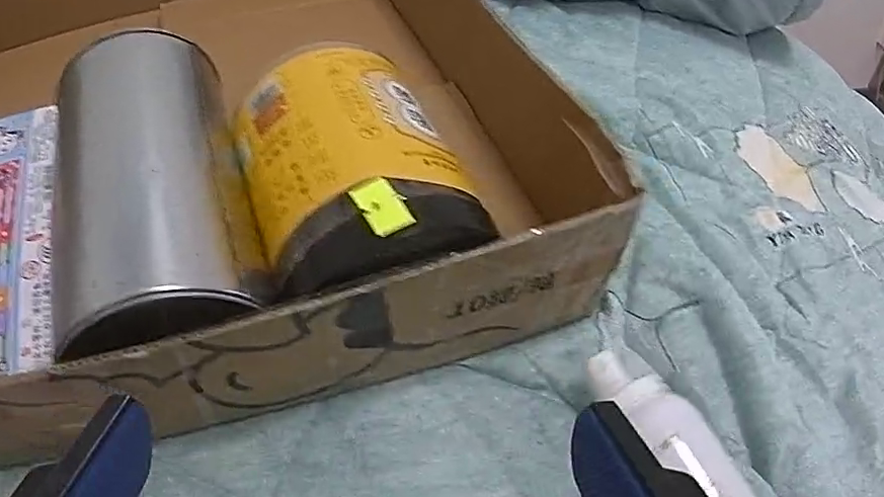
<question>With the camera looking straight north, which compass direction, west or east, leads from the yellow can at 335,140 toward the silver can at 138,180?</question>
<answer>West.</answer>
<question>If someone viewed this photo upside down, would the spray bottle at 669,423 look higher than the yellow can at 335,140 to them?</question>
<answer>Yes.</answer>
<question>Would a hand coming straight in from the right edge of the frame pass the silver can at 138,180's horizontal position before reaching the spray bottle at 669,423's?</question>
<answer>No.</answer>
<question>If the photo is flipped horizontally, on which side of the spray bottle at 669,423 would the yellow can at 335,140 appear: left or right?</question>
<answer>Right.</answer>
